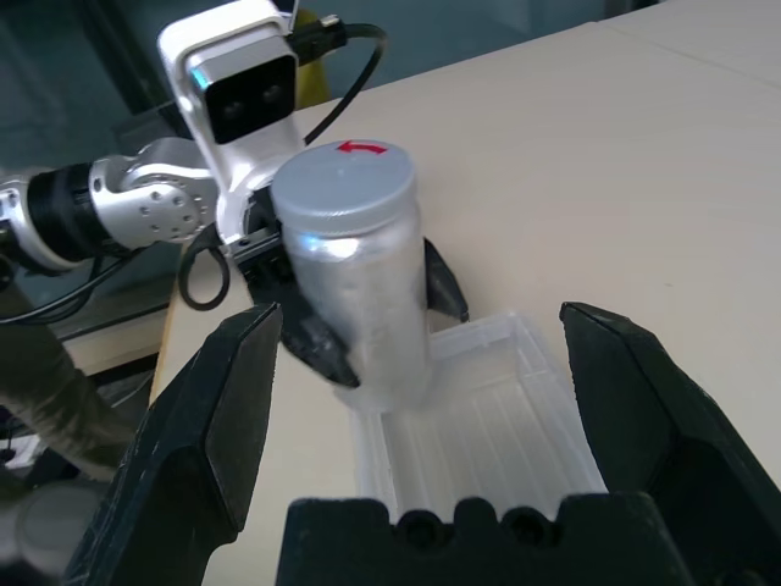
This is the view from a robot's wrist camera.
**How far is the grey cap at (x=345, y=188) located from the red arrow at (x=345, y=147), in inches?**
1

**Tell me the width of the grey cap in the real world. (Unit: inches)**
2

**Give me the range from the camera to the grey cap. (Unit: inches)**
6

